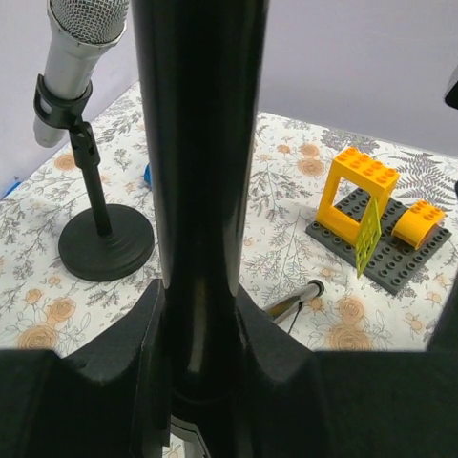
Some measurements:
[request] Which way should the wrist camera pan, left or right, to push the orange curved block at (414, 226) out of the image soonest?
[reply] left
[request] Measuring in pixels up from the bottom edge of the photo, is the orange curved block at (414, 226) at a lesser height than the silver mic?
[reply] yes
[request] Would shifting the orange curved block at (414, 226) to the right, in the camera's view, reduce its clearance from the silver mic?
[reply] no
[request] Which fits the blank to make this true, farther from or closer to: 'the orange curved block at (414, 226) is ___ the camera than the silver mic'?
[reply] farther from
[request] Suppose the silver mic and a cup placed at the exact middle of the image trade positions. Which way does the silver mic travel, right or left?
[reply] right
